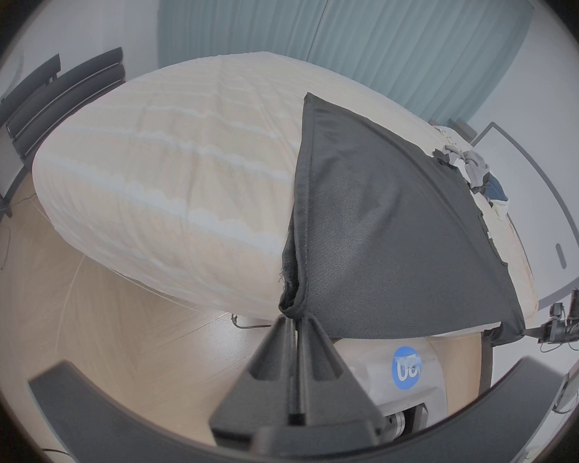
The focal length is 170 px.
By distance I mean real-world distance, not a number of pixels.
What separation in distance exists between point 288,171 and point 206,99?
0.224 m

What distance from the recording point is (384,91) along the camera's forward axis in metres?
1.089

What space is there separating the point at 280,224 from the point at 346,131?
217mm

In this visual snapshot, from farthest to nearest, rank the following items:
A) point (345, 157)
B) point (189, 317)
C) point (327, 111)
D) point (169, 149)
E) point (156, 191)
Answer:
point (189, 317), point (327, 111), point (345, 157), point (169, 149), point (156, 191)

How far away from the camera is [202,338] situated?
1.294ft

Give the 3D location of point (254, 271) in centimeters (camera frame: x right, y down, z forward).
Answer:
(-2.9, 3.4, 13.7)

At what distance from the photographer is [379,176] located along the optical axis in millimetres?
207

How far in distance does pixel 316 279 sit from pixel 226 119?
238 millimetres

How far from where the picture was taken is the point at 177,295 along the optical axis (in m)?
0.223

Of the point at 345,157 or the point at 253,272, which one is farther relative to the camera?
the point at 345,157

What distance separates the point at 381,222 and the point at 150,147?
0.274 m

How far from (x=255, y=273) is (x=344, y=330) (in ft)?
0.287

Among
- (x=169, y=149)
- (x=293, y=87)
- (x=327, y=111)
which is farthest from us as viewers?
(x=293, y=87)

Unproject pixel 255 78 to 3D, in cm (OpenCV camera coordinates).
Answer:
(-9.3, -39.9, 33.7)

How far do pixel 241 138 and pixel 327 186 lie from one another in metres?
0.122

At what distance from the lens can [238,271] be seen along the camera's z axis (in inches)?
5.37

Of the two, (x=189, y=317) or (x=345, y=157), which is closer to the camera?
(x=345, y=157)

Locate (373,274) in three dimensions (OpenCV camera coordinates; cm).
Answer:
(7.8, 4.0, 14.3)

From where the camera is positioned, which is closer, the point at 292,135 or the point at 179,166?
the point at 179,166

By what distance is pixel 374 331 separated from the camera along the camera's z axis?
0.124m

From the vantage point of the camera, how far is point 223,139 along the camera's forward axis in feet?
0.583

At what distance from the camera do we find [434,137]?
2.163 ft

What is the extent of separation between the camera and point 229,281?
0.144 metres
